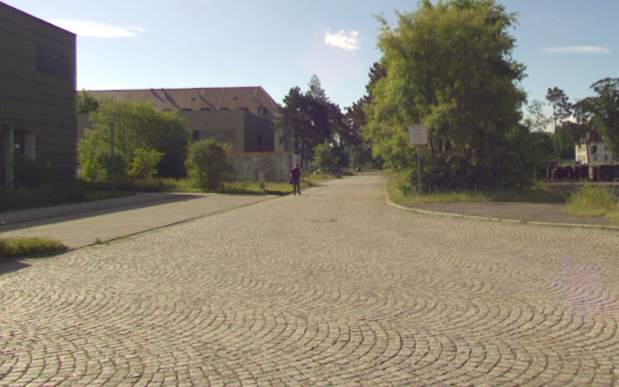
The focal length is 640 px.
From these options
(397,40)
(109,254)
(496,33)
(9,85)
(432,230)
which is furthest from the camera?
(9,85)

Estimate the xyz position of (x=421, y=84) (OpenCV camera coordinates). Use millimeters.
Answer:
(4819, -4545, 26885)

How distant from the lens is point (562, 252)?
35.4ft

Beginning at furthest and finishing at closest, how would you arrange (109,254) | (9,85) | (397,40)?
(9,85), (397,40), (109,254)

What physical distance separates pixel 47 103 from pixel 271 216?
26471 mm

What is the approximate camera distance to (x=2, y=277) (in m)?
9.64

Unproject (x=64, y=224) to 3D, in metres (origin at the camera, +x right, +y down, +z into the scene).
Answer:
(-6.68, 0.79, 18.63)

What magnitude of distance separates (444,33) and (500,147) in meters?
5.44

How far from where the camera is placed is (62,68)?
42966 mm

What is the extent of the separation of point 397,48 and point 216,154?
15623mm

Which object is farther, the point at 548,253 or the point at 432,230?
the point at 432,230

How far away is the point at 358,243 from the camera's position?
12453mm

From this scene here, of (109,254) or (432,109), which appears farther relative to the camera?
(432,109)

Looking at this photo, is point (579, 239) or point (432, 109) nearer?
point (579, 239)

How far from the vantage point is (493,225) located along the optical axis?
51.9 ft

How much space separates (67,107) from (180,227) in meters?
30.0

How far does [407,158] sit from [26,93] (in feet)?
77.1

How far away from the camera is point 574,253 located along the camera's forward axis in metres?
10.6

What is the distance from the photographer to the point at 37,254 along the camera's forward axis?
463 inches

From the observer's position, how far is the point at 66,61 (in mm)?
43646

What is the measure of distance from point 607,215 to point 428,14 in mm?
13895

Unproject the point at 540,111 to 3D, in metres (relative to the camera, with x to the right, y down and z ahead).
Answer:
(9.25, -3.15, 24.77)

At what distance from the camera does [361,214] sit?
2066 centimetres
